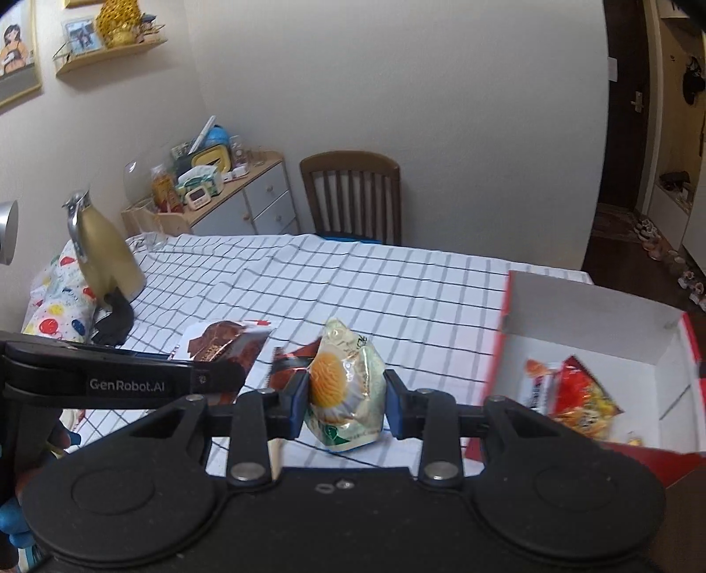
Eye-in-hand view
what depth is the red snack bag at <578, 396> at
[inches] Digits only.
10.2
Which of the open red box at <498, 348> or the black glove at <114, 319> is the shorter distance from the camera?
open red box
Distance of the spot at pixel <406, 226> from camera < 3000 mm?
Yep.
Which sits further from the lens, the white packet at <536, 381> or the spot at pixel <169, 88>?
spot at pixel <169, 88>
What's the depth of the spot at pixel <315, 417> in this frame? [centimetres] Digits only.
12.3
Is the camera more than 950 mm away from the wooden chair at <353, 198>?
Yep.
